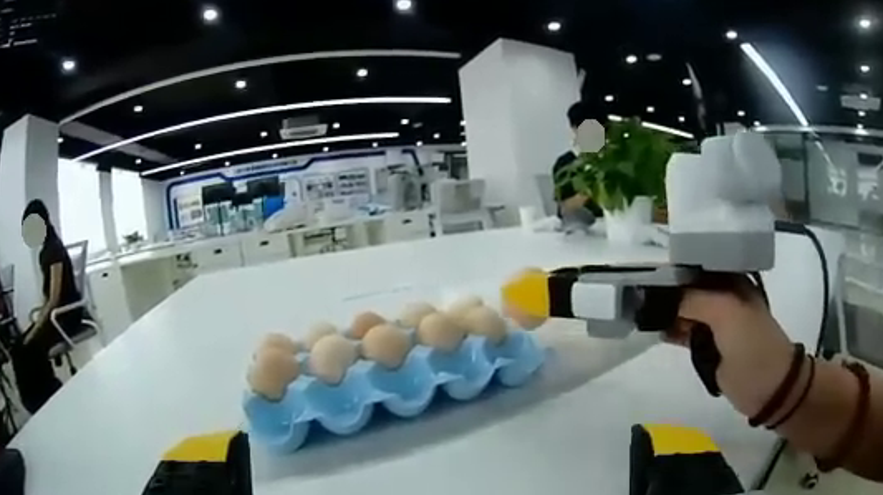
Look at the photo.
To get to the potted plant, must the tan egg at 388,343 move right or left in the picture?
right
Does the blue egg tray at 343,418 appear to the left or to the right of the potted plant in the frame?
left
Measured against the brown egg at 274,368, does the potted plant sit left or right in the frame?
right
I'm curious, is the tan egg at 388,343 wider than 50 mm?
No
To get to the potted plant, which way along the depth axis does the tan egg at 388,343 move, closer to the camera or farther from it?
farther
